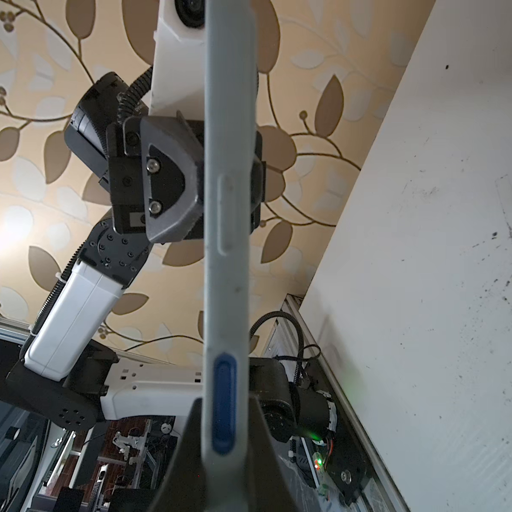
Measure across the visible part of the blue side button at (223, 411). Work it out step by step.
Physical span ≈ 2.3 cm
Edges: (223, 454), (225, 352)
Span in pixels = √((225 - 223)² + (454 - 352)²) = 102 px
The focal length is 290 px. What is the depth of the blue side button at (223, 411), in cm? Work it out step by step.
Depth = focal length · physical span / span in pixels = 290 · 2.3 / 102 = 6.5 cm
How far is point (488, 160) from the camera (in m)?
0.310
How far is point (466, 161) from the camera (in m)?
0.335
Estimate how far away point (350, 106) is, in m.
0.599
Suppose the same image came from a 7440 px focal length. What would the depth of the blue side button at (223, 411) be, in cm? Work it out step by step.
Depth = focal length · physical span / span in pixels = 7440 · 2.3 / 102 = 167.8 cm
